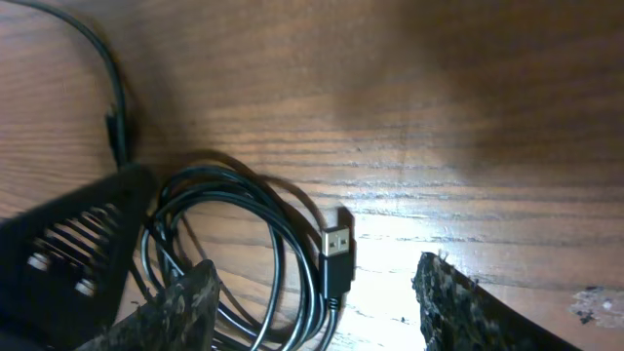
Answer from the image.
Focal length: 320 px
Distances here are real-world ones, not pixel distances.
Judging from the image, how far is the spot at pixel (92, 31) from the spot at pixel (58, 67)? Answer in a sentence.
In the real scene, the spot at pixel (92, 31) and the spot at pixel (58, 67) are separated by 48 mm, point to point.
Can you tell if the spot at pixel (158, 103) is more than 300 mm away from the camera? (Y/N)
N
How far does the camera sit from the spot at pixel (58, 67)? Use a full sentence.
The distance from the camera to the spot at pixel (58, 67) comes out to 212 mm.
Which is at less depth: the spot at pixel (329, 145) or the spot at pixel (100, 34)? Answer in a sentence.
When the spot at pixel (329, 145) and the spot at pixel (100, 34) are compared by distance to the camera, the closer is the spot at pixel (329, 145).
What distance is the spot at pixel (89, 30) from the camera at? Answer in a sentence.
The range from the camera to the spot at pixel (89, 30) is 188 mm.
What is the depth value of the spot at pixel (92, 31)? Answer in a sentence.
From where the picture was taken, the spot at pixel (92, 31) is about 189 mm away.
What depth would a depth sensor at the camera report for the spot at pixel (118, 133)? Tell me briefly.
The spot at pixel (118, 133) sits 195 mm from the camera.
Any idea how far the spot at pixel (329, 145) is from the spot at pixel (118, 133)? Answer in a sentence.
The vector from the spot at pixel (329, 145) to the spot at pixel (118, 133) has a length of 138 mm.
